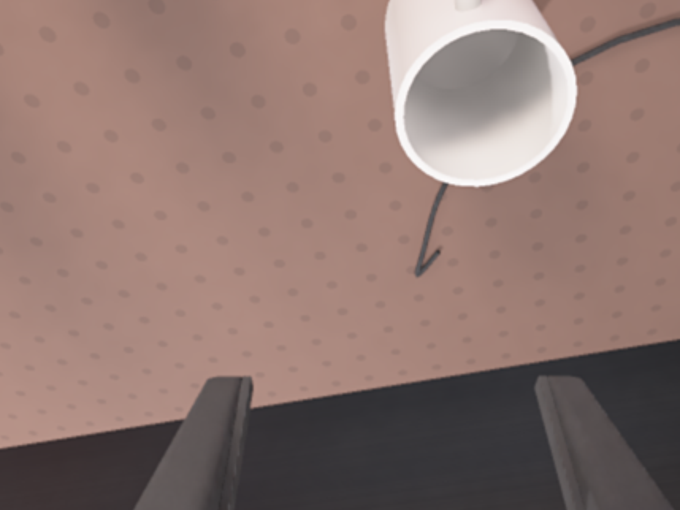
1. Measure the point at 62,98 to the mug at 479,76, straight line. Answer in millimetres.
The distance is about 231 millimetres.
2. What's the z-distance of the mug at 479,76 from the camera (millimetres)?
The camera is 318 millimetres from the mug at 479,76.
3. Answer this for the image: the point at 122,105 closer to the camera than the point at 328,232? Yes or no?
yes
